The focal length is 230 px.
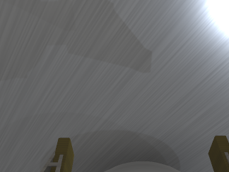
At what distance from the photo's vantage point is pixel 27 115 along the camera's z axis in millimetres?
180

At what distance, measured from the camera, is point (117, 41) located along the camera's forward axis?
0.453 ft

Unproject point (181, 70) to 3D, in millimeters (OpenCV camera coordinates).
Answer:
(45, -10, 153)

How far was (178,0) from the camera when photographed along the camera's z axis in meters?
0.121

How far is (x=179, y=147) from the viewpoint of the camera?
0.213 meters

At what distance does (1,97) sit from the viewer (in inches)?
6.58

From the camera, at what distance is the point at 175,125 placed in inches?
7.56

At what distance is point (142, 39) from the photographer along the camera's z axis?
138 millimetres

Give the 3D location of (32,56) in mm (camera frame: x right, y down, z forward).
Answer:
(-49, -18, 145)

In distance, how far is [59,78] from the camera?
157mm

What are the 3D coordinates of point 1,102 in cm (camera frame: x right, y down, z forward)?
(-7.9, 1.2, 17.1)

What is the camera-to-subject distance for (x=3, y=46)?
140mm
